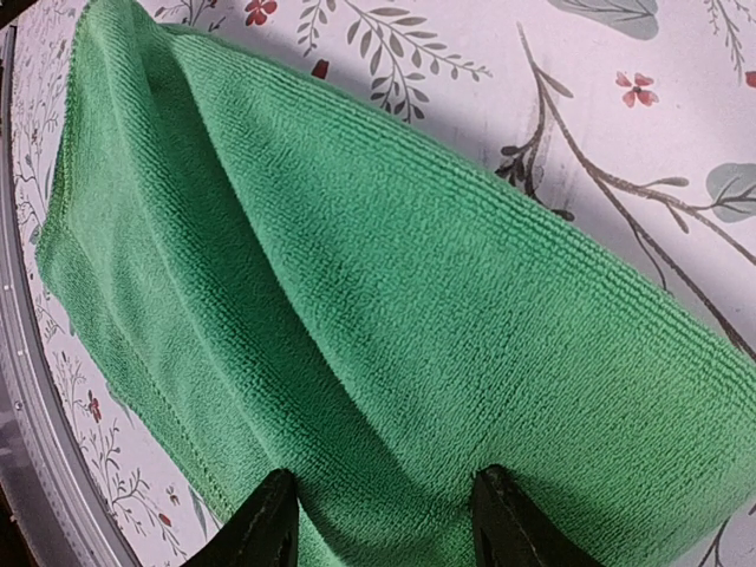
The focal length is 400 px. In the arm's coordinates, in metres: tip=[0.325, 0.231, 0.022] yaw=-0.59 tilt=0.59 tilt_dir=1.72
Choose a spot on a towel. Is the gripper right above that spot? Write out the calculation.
Towel: pixel (390, 272)
Going straight down, the gripper lands at: (385, 486)
Error right in the image ≈ 0.002 m
Error up in the image ≈ 0.054 m
Image right, in the arm's axes = (cos(yaw), sin(yaw)) = (cos(-0.59), sin(-0.59)) = (0.831, -0.556)
Image up, in the arm's axes = (-sin(yaw), cos(yaw)) = (0.556, 0.831)
Move = error right × image right + error up × image up = 0.002 × (0.831, -0.556) + 0.054 × (0.556, 0.831) = (0.032, 0.044) m
Target = tip + move = (0.325, 0.231) + (0.032, 0.044) = (0.357, 0.275) m
Distance to move = √(0.032² + 0.044²) = 0.054 m
Lined up (within 0.02 m)? 0.054 ≥ 0.02, so no
